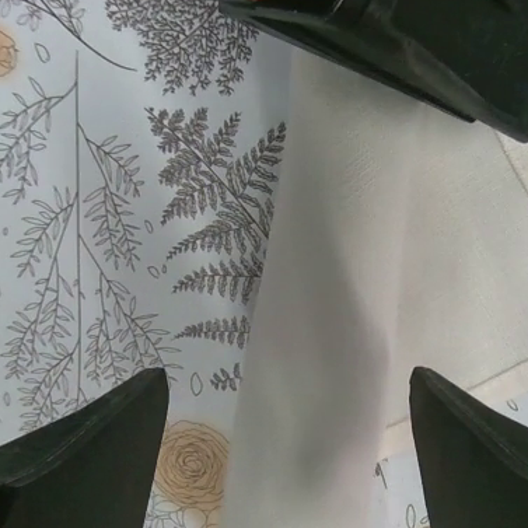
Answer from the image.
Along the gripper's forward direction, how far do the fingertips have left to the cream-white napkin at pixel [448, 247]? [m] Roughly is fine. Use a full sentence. Ignoring sideways offset, the cream-white napkin at pixel [448, 247] is ahead of the fingertips along the approach axis by 0.06 metres.
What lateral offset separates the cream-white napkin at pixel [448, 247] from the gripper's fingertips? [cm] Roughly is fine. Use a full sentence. The side offset from the fingertips to the cream-white napkin at pixel [448, 247] works out to 5 centimetres to the right.
